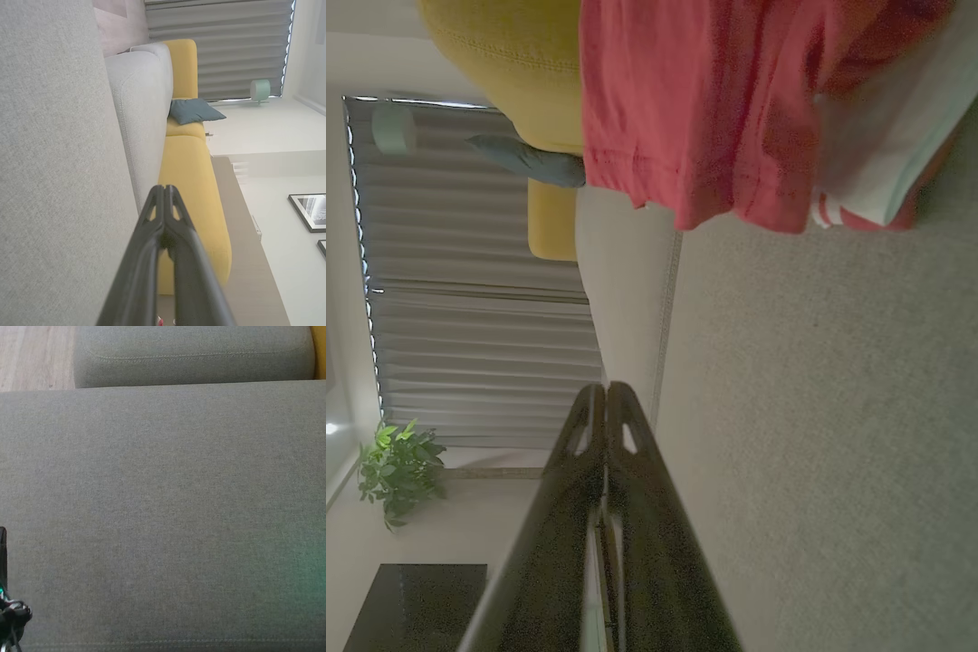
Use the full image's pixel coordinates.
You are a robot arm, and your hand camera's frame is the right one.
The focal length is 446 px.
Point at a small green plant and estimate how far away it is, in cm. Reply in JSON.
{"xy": [397, 471], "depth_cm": 340.5}
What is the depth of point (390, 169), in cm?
350.2
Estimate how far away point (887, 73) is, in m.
0.132
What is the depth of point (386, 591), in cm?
280.9
